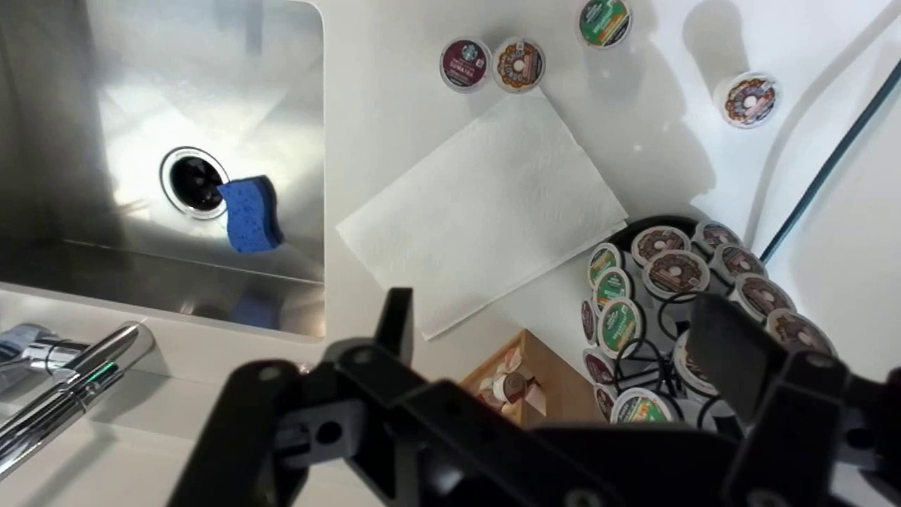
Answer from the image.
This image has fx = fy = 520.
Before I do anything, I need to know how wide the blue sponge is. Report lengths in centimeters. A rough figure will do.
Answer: 8 cm
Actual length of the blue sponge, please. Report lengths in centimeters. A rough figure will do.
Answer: 12 cm
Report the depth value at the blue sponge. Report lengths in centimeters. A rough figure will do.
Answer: 82 cm
